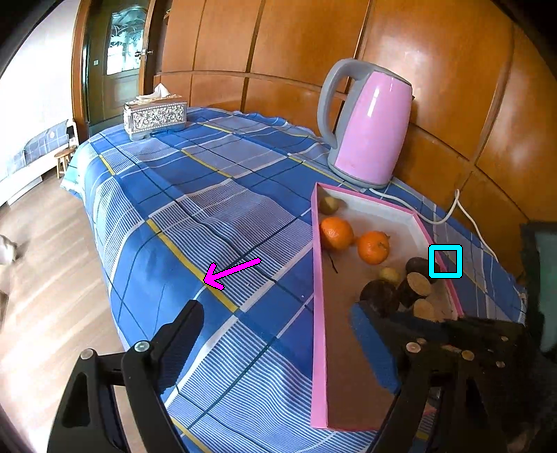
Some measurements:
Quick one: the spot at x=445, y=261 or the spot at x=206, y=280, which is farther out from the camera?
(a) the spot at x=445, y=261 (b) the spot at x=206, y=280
(a)
